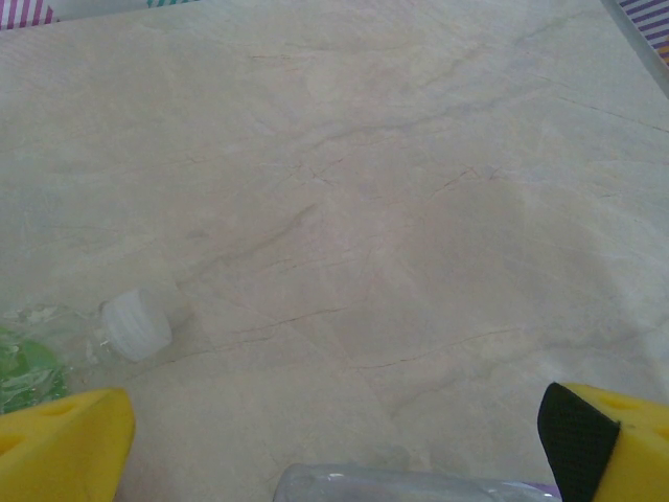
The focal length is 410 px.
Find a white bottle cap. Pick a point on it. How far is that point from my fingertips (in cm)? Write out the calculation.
Where the fingertips would meet: pixel (336, 407), depth ≈ 9.3 cm
White bottle cap: pixel (136, 323), depth ≈ 18.4 cm
Forward = object depth − fingertip depth = 18.4 − 9.3 = 9.1 cm
Right of the fingertips ≈ -8.9 cm
Down from the fingertips ≈ -0.3 cm
Distance = √(forward² + right² + down²) = √(9.1² + (-8.9)² + (-0.3)²) = 12.7 cm
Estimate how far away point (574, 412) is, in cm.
8.1
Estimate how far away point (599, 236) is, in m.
0.226
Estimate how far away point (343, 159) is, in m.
0.270
